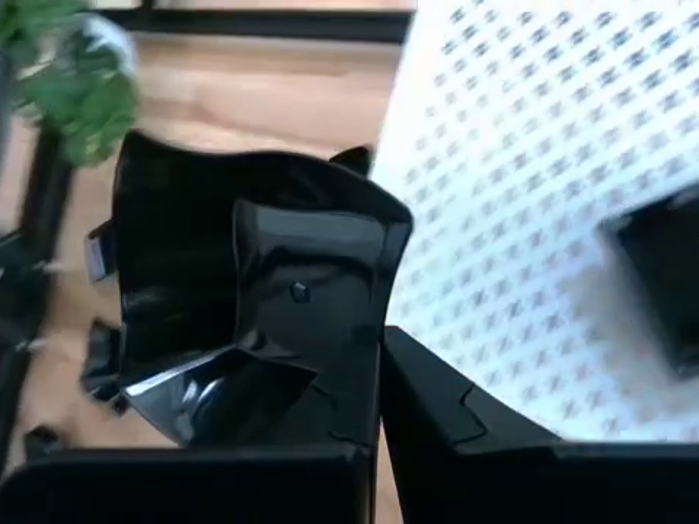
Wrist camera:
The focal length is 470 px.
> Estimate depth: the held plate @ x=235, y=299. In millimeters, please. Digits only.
131
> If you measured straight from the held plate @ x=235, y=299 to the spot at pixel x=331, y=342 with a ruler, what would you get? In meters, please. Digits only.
0.030
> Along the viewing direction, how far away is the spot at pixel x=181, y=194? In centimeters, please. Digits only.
13.1
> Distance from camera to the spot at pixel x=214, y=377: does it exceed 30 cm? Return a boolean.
False
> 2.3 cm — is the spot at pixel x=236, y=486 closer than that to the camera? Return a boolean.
False
